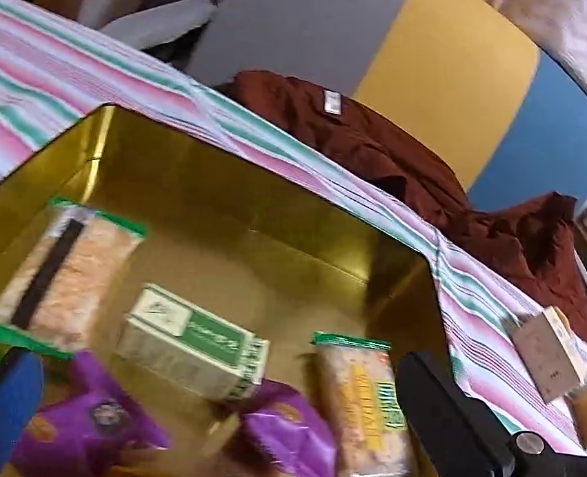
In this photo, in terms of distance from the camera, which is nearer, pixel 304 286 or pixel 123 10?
pixel 304 286

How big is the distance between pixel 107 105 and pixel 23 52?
0.20 metres

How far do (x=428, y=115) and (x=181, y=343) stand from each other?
3.004 feet

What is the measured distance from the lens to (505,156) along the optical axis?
0.98m

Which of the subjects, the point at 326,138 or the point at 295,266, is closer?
the point at 295,266

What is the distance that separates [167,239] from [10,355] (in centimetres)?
19.6

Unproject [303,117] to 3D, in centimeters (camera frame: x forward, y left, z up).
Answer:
(84.6, -2.6, 24.6)

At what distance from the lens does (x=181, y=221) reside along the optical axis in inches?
11.66

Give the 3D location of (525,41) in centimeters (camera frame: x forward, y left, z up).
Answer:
(89.9, -62.7, 49.1)

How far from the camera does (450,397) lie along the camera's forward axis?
0.288 feet

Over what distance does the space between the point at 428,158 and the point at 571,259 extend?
0.43 metres

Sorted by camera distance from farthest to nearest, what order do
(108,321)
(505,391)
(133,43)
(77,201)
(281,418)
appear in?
(133,43)
(505,391)
(77,201)
(108,321)
(281,418)

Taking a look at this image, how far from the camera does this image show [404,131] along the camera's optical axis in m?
0.96

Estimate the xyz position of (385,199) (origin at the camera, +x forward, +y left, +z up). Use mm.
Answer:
(496, -110, 45)

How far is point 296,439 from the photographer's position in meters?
0.18

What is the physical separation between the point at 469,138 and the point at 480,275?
580mm

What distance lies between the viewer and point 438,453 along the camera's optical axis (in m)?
0.09

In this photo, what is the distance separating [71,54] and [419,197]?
0.77 metres

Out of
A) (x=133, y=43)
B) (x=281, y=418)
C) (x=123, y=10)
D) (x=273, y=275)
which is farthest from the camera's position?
(x=123, y=10)

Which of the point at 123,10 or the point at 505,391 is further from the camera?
the point at 123,10

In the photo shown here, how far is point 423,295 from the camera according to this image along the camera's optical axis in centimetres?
30.9

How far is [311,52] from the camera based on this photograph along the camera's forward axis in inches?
35.61

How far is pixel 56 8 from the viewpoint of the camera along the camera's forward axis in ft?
3.17
